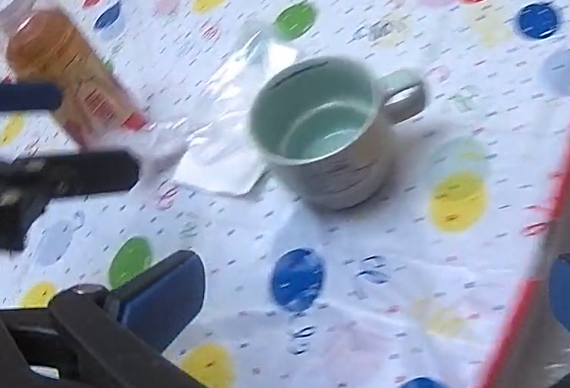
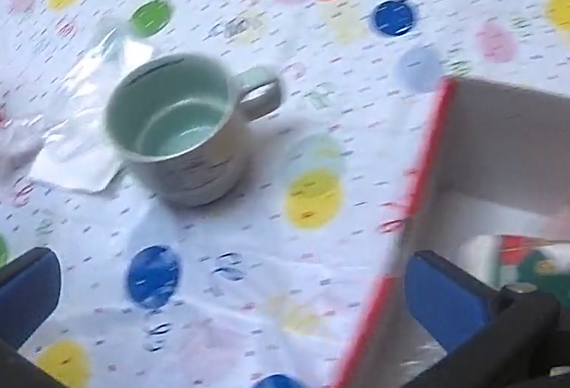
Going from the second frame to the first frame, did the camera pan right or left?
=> left
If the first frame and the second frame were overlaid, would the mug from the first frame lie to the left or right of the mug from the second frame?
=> right
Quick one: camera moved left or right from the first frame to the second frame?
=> right
